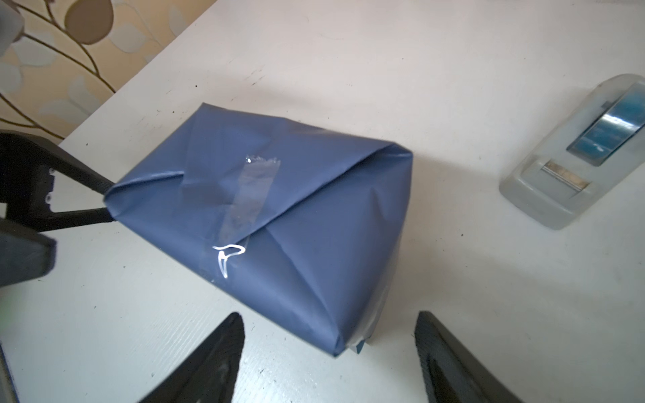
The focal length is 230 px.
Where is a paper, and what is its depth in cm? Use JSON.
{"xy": [279, 227], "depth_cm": 8.8}
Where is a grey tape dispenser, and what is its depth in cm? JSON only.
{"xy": [575, 157], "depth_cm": 17.2}
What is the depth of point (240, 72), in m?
0.393
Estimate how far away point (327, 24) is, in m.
0.399
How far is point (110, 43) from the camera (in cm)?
48.4
